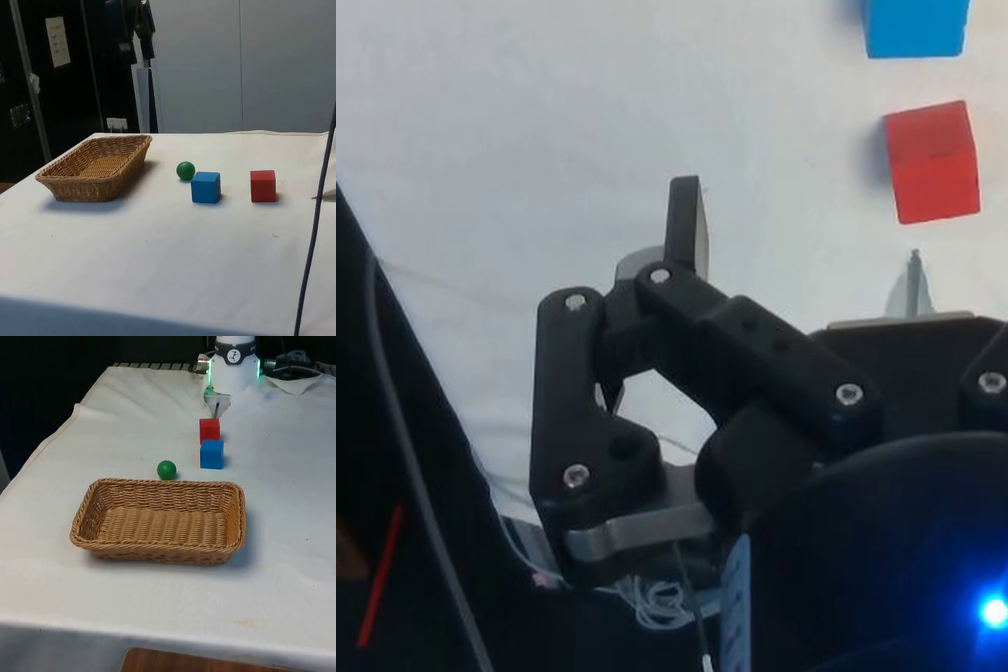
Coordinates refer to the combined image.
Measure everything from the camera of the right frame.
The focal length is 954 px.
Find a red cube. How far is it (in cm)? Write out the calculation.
Location: (933, 162)
Edges: (925, 107), (941, 218)
Size in pixels = sqrt((941 - 925)^2 + (218 - 107)^2) = 112 px
Actual size ≈ 6.7 cm
Distance = focal length * actual size / size in pixels = 954 * 6.7 / 112 = 57.1 cm
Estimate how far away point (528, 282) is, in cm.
69.8
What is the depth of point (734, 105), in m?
0.581
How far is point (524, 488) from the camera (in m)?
0.909
